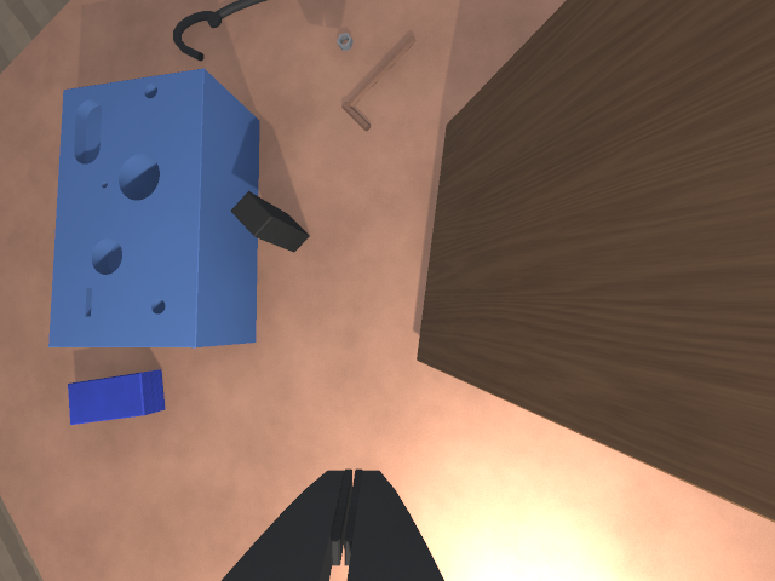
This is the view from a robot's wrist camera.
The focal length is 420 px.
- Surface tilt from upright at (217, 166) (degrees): 0 degrees
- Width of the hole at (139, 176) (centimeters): 2.9 cm
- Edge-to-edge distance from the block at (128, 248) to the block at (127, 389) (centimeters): 2.0 cm
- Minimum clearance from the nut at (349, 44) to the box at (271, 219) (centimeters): 12.5 cm
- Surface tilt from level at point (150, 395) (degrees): 90 degrees
